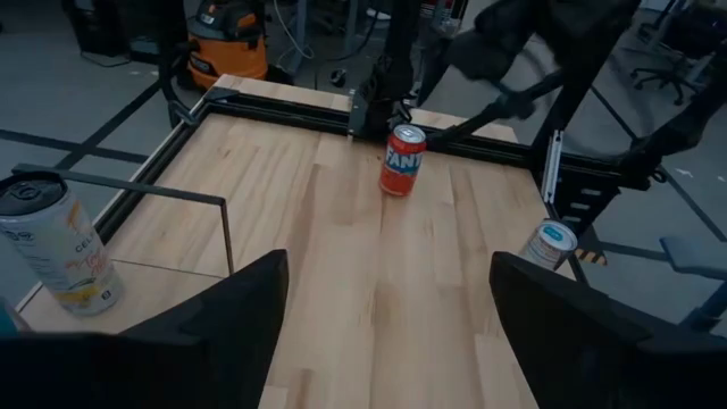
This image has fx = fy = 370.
(1) If this photo were rotated 90 degrees clockwise, would the blue-topped can at [551, 243] be above or below the pale can at [57, 256]?
Solution: Below.
(2) In the camera's view, which direction should the gripper travel to reach the blue-topped can at [551, 243], right or left?
Solution: Right.
(3) Which vertical rule-of-thirds line is the pale can at [57, 256] nearer to: left or right?
Solution: Left.
